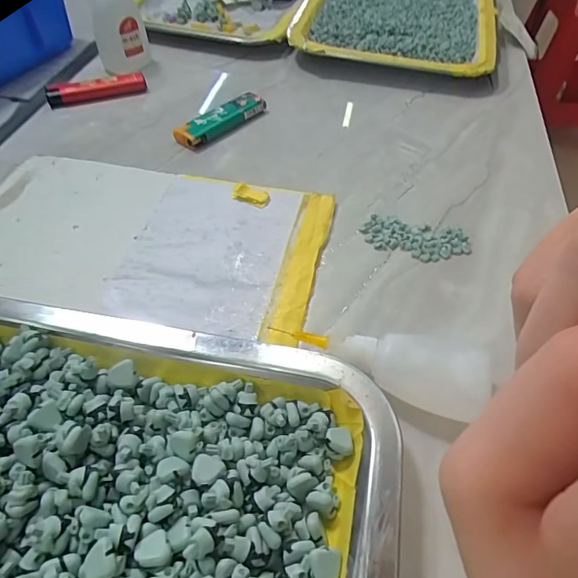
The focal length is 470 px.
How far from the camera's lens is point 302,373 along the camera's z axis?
21.0 centimetres

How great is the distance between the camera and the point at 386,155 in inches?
13.80

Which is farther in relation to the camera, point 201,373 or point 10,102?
point 10,102

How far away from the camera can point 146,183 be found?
1.057 ft

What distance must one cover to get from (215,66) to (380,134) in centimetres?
18.7

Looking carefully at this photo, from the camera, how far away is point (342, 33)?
1.534 feet

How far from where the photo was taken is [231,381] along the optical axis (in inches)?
8.28

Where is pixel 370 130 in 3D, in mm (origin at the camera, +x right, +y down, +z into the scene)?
(65, -126, 374)

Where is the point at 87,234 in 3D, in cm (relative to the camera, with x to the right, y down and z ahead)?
(-12.3, -3.3, 28.7)

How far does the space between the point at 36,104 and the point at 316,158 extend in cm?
23.7

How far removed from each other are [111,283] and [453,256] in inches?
7.81

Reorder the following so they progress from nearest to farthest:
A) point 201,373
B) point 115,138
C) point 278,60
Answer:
point 201,373, point 115,138, point 278,60

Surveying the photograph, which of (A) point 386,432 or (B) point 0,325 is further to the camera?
(B) point 0,325

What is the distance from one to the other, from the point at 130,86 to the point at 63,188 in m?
0.139

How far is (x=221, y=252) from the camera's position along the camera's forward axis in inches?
10.84

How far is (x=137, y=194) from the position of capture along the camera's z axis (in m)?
0.311

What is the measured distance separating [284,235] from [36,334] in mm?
142

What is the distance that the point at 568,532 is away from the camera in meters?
0.054

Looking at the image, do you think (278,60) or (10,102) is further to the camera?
(278,60)

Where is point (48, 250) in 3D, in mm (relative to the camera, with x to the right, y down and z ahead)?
(-142, -23, 278)

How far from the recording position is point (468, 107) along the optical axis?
1.324ft

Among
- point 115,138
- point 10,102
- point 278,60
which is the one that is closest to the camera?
point 115,138

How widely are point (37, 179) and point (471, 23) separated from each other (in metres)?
0.453
